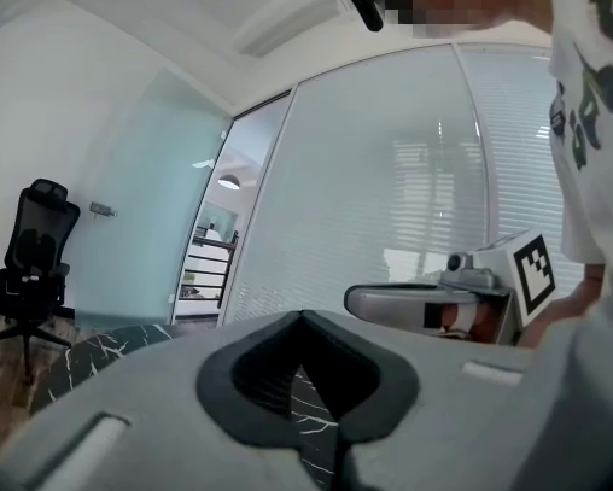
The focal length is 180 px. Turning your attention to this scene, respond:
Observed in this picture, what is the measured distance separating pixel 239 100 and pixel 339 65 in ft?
4.463

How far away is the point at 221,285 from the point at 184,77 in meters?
2.511

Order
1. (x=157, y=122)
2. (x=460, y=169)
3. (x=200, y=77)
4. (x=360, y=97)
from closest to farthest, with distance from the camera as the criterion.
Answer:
1. (x=460, y=169)
2. (x=360, y=97)
3. (x=157, y=122)
4. (x=200, y=77)

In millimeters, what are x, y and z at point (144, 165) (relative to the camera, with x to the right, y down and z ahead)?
(-1384, -643, 1143)

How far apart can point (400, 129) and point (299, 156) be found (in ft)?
1.764

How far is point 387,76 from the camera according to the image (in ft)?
2.298

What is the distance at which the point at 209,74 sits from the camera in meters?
1.367

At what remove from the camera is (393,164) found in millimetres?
655

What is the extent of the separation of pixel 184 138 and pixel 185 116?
0.220m

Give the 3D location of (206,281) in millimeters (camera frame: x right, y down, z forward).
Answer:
(-1300, 498, 2219)

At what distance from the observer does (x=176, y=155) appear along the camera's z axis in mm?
1344

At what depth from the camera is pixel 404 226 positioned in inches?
23.98

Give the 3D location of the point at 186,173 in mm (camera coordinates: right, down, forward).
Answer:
(-1154, -673, 1467)

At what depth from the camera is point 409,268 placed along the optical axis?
22.92 inches

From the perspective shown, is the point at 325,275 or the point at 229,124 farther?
the point at 229,124

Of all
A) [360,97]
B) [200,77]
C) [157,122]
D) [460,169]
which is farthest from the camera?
[200,77]

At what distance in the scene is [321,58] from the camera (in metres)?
1.013

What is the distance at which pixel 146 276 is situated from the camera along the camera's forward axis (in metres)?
1.364

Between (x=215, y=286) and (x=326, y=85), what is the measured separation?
2528 millimetres

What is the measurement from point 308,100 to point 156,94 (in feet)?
4.574

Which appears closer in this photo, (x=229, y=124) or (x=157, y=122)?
(x=157, y=122)

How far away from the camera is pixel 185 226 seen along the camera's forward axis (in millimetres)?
1593

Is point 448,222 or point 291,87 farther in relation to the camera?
point 291,87
